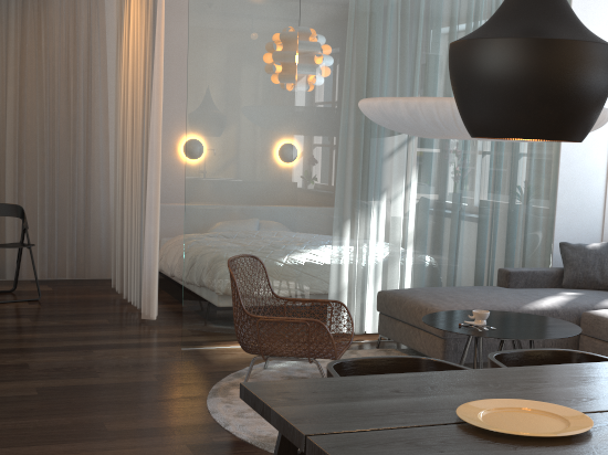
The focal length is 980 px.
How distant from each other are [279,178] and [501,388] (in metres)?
3.86

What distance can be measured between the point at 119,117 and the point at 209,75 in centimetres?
224

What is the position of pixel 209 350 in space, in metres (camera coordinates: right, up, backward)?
(-0.62, -0.82, -6.45)

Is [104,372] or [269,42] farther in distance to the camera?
[269,42]

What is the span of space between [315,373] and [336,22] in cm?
238

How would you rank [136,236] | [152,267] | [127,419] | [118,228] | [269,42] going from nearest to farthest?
[127,419] < [269,42] < [152,267] < [136,236] < [118,228]

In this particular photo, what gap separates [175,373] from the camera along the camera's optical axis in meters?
5.77

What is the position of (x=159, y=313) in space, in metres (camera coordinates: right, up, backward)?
(-1.14, -0.68, -7.78)

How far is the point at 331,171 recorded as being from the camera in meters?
6.71

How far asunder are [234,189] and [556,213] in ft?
8.36

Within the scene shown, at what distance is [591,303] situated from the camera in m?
6.30

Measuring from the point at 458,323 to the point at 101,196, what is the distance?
4.84 metres

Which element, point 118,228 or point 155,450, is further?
point 118,228

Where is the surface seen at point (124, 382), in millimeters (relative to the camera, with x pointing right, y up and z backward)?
(-1012, -878, -5520)

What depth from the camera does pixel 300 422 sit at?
2.45 meters

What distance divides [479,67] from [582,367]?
1344mm

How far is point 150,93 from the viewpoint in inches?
285

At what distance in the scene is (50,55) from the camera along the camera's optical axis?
8902 millimetres

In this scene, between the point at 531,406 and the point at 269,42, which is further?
the point at 269,42

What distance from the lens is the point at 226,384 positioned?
5505 millimetres

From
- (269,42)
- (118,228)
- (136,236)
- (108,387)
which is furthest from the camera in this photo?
(118,228)

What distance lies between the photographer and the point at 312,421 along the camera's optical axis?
2.46m

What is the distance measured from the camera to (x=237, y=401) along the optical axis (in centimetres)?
516
